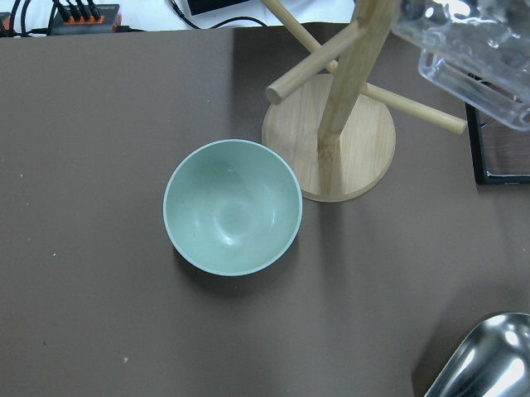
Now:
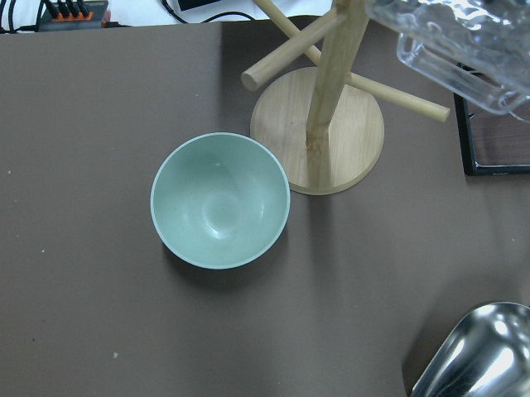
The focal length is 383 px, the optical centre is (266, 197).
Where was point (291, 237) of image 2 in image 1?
[301, 244]
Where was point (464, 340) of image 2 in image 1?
[474, 349]
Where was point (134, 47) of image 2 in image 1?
[147, 52]
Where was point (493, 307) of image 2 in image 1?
[504, 317]
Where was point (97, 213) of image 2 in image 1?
[108, 218]
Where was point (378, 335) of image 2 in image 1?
[388, 343]
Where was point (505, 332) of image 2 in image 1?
[516, 343]
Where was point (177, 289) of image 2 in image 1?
[188, 295]
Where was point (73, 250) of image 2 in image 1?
[84, 254]
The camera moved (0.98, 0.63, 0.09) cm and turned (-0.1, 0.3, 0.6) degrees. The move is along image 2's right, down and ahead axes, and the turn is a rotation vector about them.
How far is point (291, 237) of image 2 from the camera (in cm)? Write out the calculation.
In image 1: (301, 244)
Lens distortion: small
With the camera's turn undone = (301, 244) rotated by (0.1, -0.3, -0.6) degrees = (299, 243)
Shift in x = 299 - 291 = 8 px, too small to triangulate
Depth by eye ≈ 41.5 cm
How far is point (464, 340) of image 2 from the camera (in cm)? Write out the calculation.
In image 1: (474, 349)
Lens distortion: small
With the camera's turn undone = (474, 349) rotated by (0.1, -0.3, -0.6) degrees = (473, 346)
Shift in x = 473 - 464 = 9 px, too small to triangulate
Depth by eye ≈ 37.3 cm
